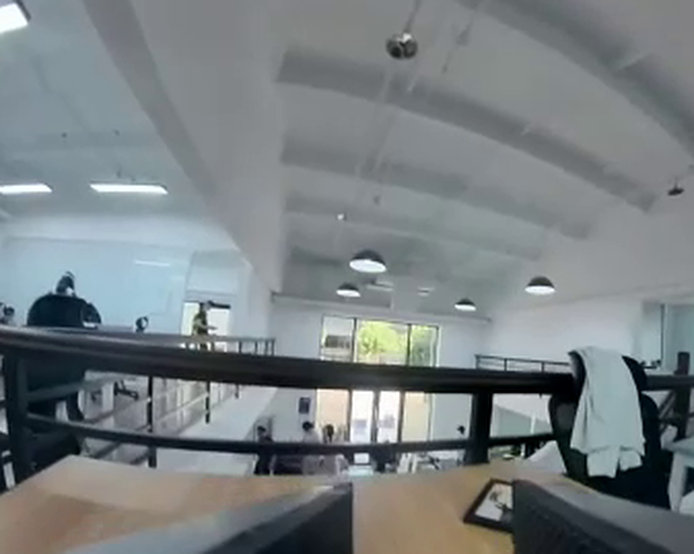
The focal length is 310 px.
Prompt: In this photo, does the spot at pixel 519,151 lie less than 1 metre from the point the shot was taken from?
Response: No

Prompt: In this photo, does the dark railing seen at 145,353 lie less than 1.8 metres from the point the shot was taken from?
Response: Yes

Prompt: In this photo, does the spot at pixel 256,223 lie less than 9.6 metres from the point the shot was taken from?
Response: Yes

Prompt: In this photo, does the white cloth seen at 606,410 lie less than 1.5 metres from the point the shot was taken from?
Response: Yes

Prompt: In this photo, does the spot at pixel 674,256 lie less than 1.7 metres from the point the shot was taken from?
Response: No

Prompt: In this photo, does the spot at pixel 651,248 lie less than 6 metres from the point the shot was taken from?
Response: Yes

